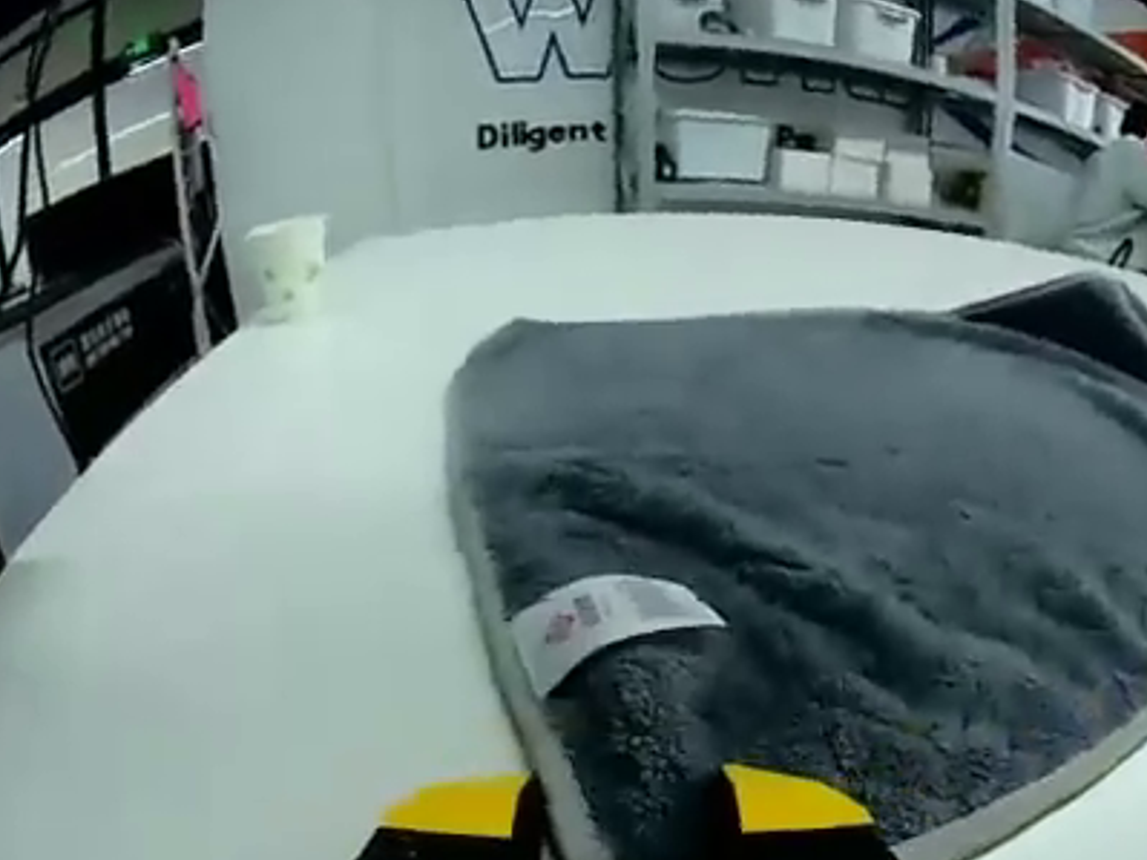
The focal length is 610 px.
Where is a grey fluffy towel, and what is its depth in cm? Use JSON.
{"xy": [924, 536], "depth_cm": 18.4}
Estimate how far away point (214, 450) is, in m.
0.265
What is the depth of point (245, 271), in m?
2.045
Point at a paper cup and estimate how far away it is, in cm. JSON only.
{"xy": [283, 266], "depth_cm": 42.7}
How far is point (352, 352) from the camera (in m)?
0.370
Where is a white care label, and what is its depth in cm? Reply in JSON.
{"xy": [610, 625], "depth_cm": 15.5}
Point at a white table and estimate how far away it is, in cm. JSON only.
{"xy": [231, 654], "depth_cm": 15.4}
